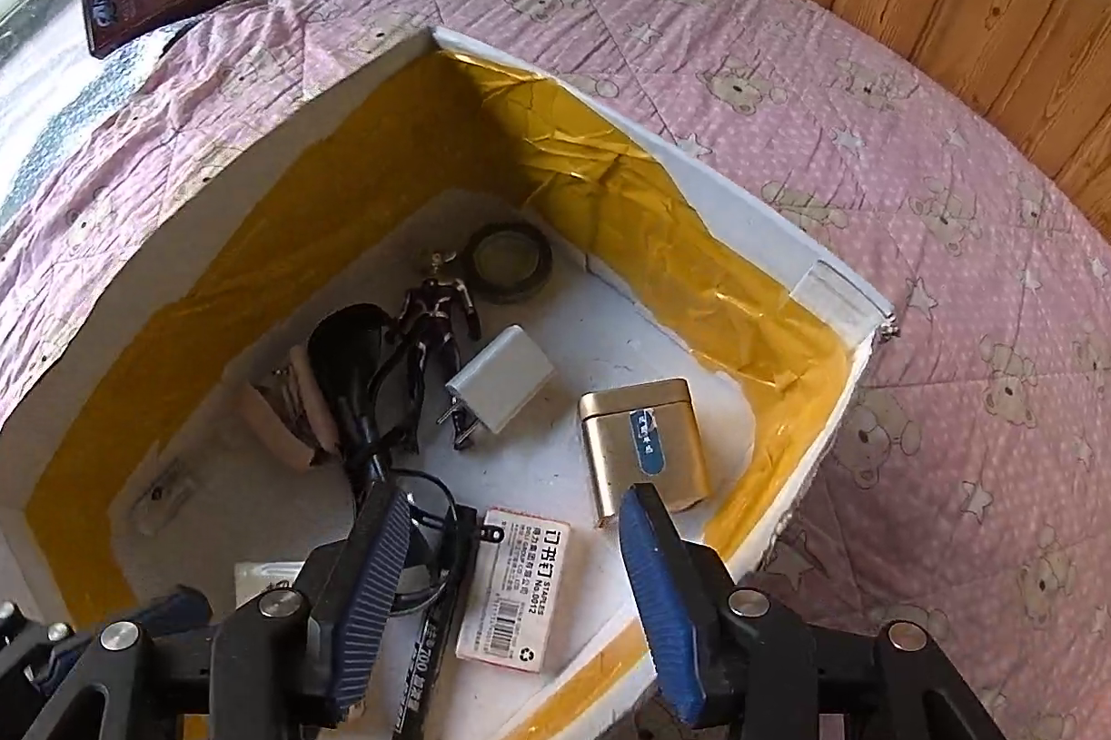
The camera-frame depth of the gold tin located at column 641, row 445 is 21.2 cm.
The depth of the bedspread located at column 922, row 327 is 27.1 cm.
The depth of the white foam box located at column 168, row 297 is 20.6 cm.
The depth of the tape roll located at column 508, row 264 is 29.6 cm.
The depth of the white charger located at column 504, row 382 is 25.4 cm.
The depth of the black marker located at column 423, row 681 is 21.0 cm.
